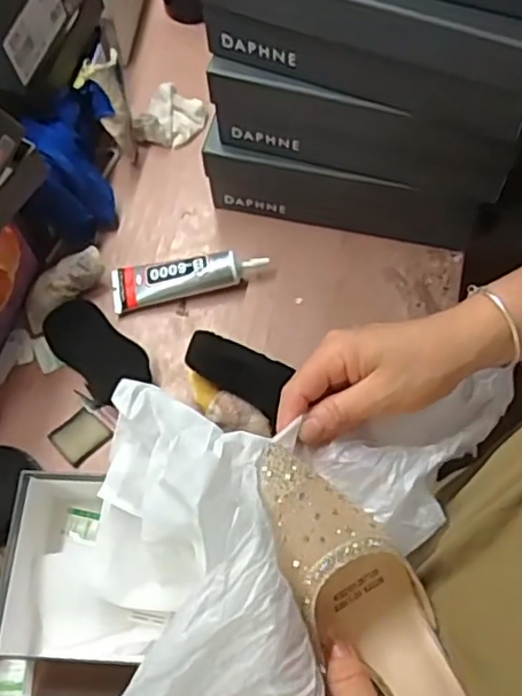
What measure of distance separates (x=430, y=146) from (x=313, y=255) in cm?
18.9

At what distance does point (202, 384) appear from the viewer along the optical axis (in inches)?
26.44

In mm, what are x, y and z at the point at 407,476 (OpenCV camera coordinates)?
(89, 79, 397)

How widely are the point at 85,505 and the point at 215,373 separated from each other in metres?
0.184

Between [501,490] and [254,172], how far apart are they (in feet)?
1.649

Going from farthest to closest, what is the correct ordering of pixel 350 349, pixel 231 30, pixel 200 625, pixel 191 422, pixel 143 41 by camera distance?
pixel 143 41 → pixel 231 30 → pixel 191 422 → pixel 350 349 → pixel 200 625

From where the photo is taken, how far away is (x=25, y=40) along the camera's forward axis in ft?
2.254

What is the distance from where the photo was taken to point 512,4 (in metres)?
0.519

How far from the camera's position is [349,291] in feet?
2.506

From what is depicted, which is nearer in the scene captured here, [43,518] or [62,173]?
[43,518]

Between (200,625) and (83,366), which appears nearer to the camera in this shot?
(200,625)

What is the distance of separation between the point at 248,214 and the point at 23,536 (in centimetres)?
43.5

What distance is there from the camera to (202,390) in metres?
0.675

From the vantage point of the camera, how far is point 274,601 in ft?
1.047

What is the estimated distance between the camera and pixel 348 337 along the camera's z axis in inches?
15.76

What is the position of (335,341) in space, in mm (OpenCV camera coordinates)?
(45, -2, 401)

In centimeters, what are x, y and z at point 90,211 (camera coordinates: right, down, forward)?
(-18.7, -14.6, 76.5)

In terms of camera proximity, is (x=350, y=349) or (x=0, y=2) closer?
(x=350, y=349)

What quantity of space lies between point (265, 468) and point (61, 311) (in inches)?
17.05

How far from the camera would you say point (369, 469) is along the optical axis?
15.65 inches

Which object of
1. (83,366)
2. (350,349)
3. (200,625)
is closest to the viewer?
(200,625)

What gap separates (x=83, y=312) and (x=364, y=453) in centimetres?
41.3

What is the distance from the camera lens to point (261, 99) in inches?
26.00
